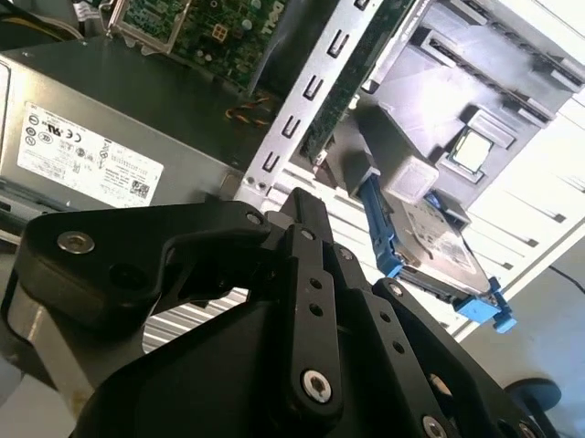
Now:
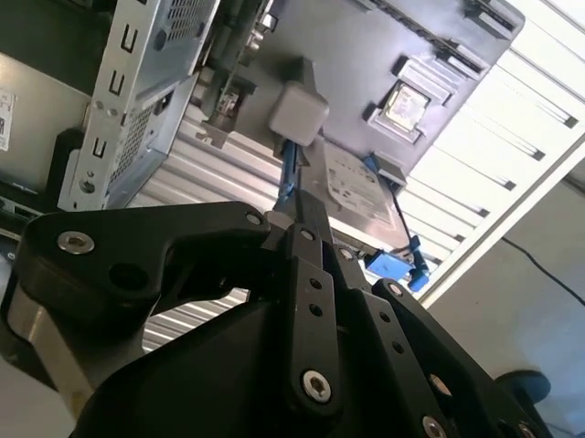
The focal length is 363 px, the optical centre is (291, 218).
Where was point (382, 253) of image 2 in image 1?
[473, 298]
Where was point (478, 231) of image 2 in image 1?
[527, 260]
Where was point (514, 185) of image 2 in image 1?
[564, 218]
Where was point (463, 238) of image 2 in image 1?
[512, 266]
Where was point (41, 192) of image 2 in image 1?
hidden
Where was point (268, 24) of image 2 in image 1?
[367, 87]
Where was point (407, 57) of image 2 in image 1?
[477, 107]
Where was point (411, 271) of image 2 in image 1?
[498, 314]
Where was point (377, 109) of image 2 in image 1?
[444, 153]
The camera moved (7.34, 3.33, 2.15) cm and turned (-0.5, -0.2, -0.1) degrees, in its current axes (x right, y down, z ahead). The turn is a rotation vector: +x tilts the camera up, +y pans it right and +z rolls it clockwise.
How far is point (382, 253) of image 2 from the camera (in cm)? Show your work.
Match in image 1: (473, 298)
Lens distortion: small
Corrected for the turn = (473, 298) rotated by (0.5, 0.2, 0.1) degrees = (474, 295)
Parallax in x = 474 − 382 = 92 px
Pixels from centre = 474 − 291 = 183 px
Depth = (focal length × move right − pixels from centre × move ahead) / parallax = (363 × 7.34 − 183 × 2.15) / 92 = (2664.42 − 393.45) / 92 = 2270.97 / 92 = 24.7 cm
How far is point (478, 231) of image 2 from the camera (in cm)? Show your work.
Match in image 1: (527, 260)
Lens distortion: small
Corrected for the turn = (527, 260) rotated by (0.5, 0.2, 0.1) degrees = (529, 257)
Parallax in x = 529 − 478 = 51 px
Pixels from centre = 529 − 291 = 238 px
Depth = (focal length × move right − pixels from centre × move ahead) / parallax = (363 × 7.34 − 238 × 2.15) / 51 = (2664.42 − 511.7) / 51 = 2152.72 / 51 = 42.2 cm
